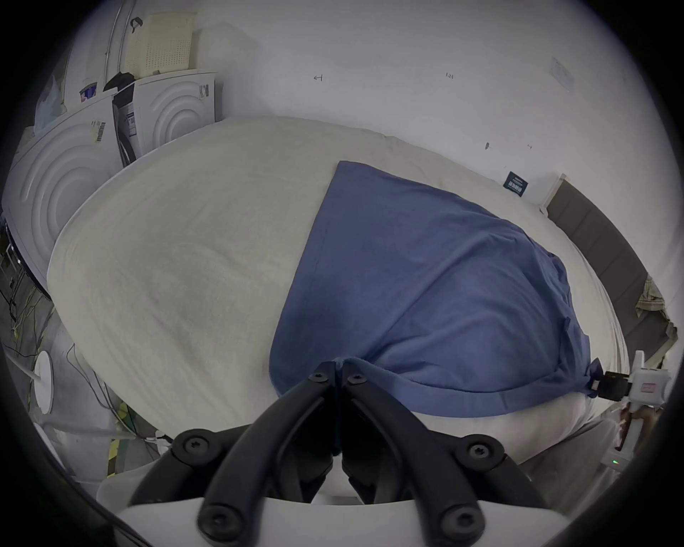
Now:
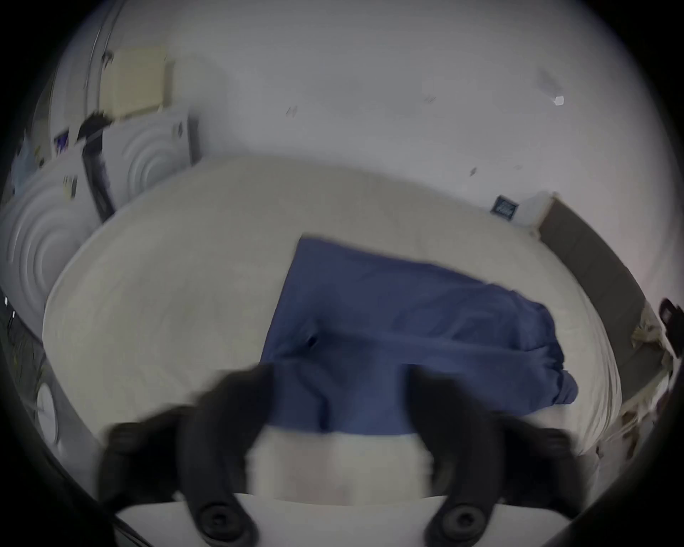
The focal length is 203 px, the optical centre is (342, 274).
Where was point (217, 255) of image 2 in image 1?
[263, 167]
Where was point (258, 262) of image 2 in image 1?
[304, 172]
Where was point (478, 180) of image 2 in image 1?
[491, 155]
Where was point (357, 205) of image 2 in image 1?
[384, 153]
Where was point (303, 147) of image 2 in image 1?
[327, 112]
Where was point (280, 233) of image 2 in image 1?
[320, 158]
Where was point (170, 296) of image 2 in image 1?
[214, 191]
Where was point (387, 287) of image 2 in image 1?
[420, 202]
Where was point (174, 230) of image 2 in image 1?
[214, 155]
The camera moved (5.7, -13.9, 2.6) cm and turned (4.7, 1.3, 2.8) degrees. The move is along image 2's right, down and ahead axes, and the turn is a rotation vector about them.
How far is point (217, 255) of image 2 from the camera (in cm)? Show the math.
Same point in image 1: (263, 167)
Lens distortion: too large to triangulate
Depth ≈ 33.0 cm
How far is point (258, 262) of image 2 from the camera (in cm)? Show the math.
Same point in image 1: (304, 172)
Lens distortion: too large to triangulate
Depth ≈ 33.5 cm
